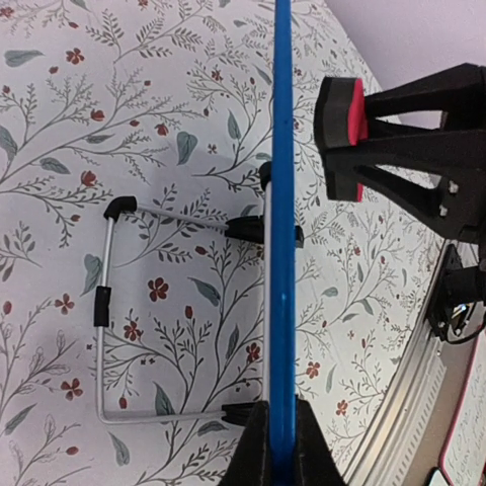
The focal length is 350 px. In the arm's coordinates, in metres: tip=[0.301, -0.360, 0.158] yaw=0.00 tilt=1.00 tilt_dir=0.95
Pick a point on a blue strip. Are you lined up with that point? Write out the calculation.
Blue strip: pixel (281, 273)
Going straight down, the gripper lands at: (126, 369)
Gap right in the picture ~ -0.019 m (measured in the arm's xy plane; from this camera angle, the point appears right of the landing spot)
Gap up in the picture ~ 0.036 m
Picture right, in the arm's axes = (cos(yaw), sin(yaw)) = (cos(0.00), sin(0.00)) = (1.000, 0.000)
Picture up, in the arm's axes = (-sin(yaw), cos(yaw)) = (0.000, 1.000)
Move = gap right * picture right + gap up * picture up = -0.019 * (1.000, 0.000) + 0.036 * (0.000, 1.000) = (-0.019, 0.036) m
Goal = tip + move = (0.301, -0.360) + (-0.019, 0.036) = (0.282, -0.324) m
Length of the move = sqrt((-0.019)**2 + 0.036**2) = 0.041 m
Lined up (within 0.02 m)? 0.041 >= 0.02, so no
